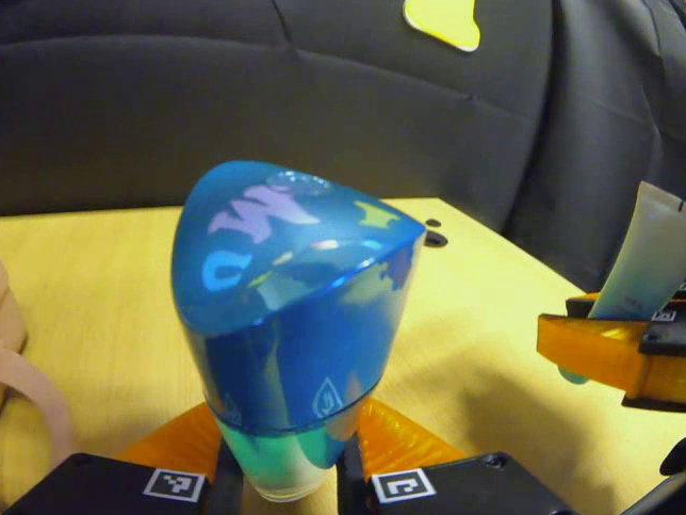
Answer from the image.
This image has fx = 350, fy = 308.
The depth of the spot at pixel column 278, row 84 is 0.33 meters.
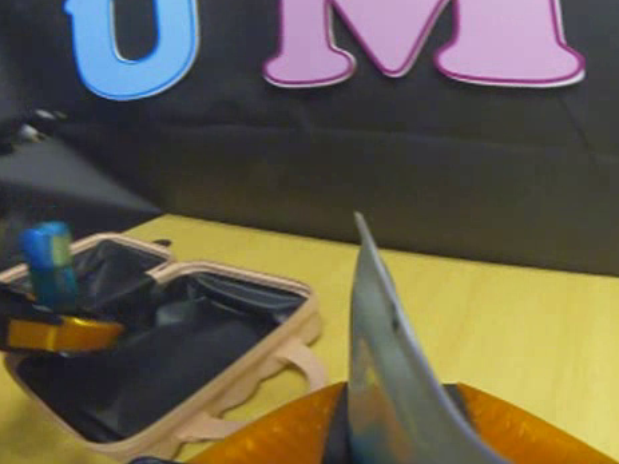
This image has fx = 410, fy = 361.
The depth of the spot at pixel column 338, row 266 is 0.59 meters.
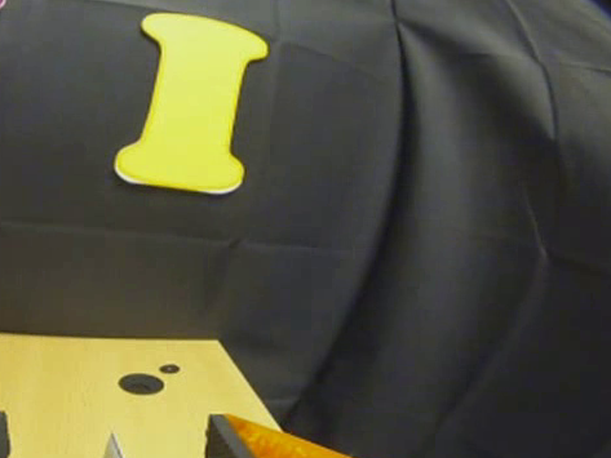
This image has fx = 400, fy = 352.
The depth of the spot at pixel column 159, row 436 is 0.32 meters.
